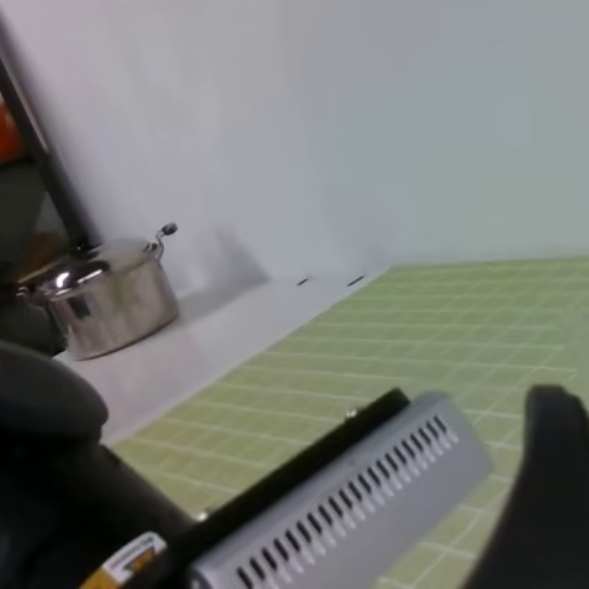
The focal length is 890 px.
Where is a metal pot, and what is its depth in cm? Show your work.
Position in the image: (107, 295)
Edges: (101, 246), (131, 343)
Span in pixels = sqrt((131 - 101)^2 + (343 - 246)^2) = 102 px
Physical span: about 17.9 cm
Depth = focal length * physical span / span in pixels = 890 * 17.9 / 102 = 156.2 cm
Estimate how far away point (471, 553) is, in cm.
56.8
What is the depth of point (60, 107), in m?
1.798
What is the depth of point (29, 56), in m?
1.790
